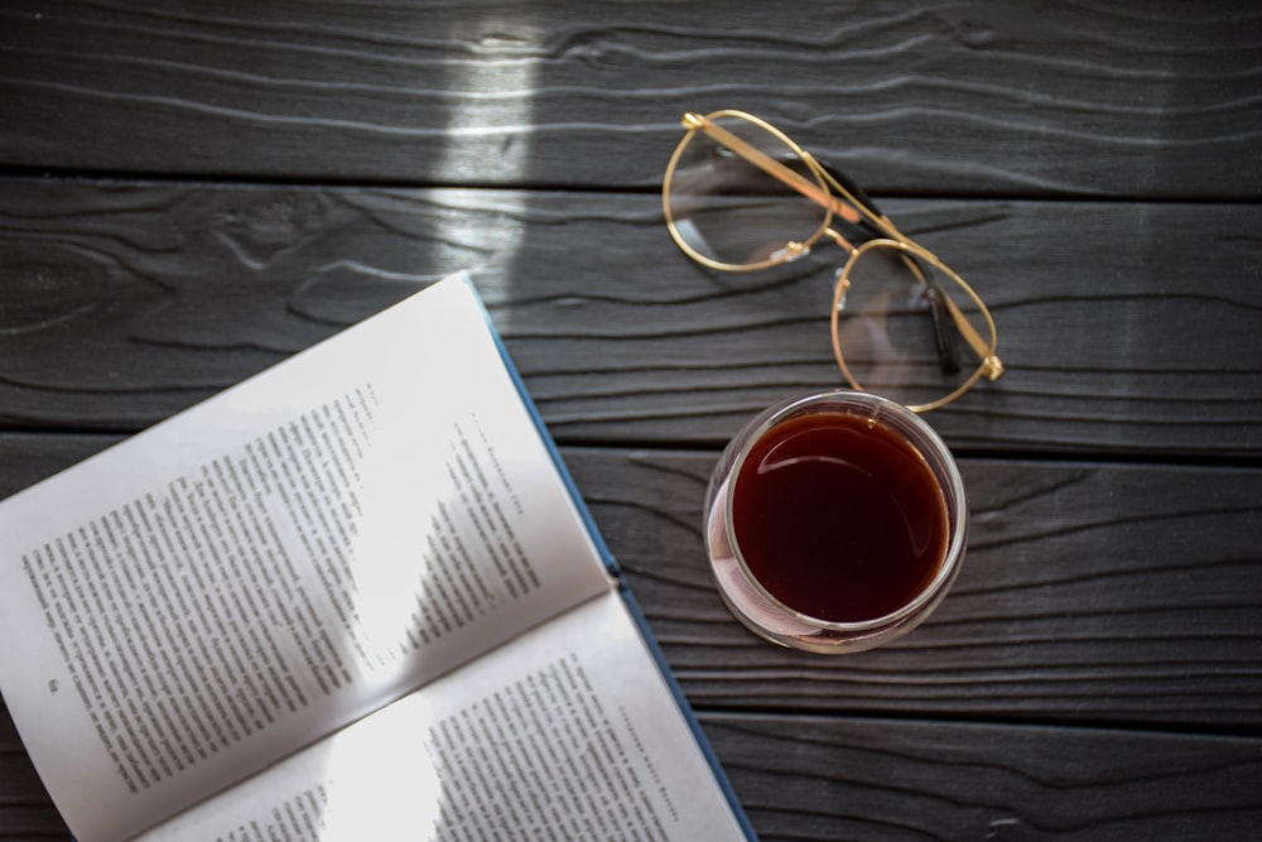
Quick one: the glass rim seen at (945, 486) or the eyeglass lens seen at (740, 200), which is farther out from the camera? Answer in a sentence.
Answer:
I'd go with the eyeglass lens.
Depth to the glass of tea, please. Tell me briefly.
Answer:
Roughly 47.2cm.
what is distance of the gold eyeglass frame to the camera
Tell me briefly.
Answer:
Maybe 52.2cm.
How far does the camera sit from the eyeglasses? Answer in a sentence.
Answer:
The eyeglasses sit about 52.5cm away.
Depth estimate for the spot at (141, 217), please. Answer in a sentence.
Answer:
It's roughly 52.7cm from the lens.
Need depth of the spot at (531, 102) from the camera. Tell me briefly.
Answer:
Around 52.8cm.
For this image, determine the depth of the spot at (312, 163). Tell me briefly.
Answer:
52.7cm from the camera.
